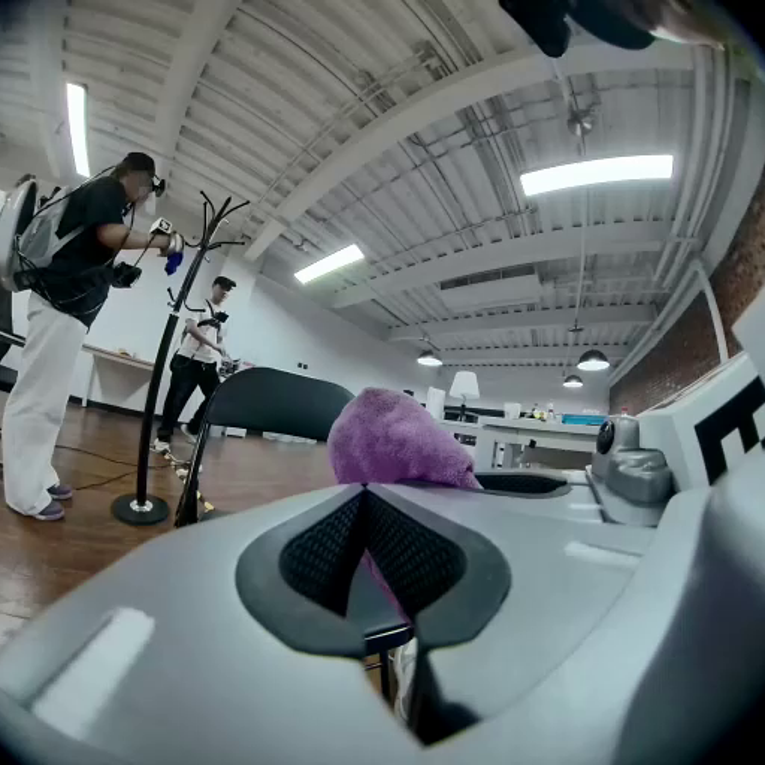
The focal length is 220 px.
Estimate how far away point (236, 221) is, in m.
2.538
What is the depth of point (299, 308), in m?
3.817
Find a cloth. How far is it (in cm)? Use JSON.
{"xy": [396, 446], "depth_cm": 12.4}
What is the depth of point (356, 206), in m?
2.256
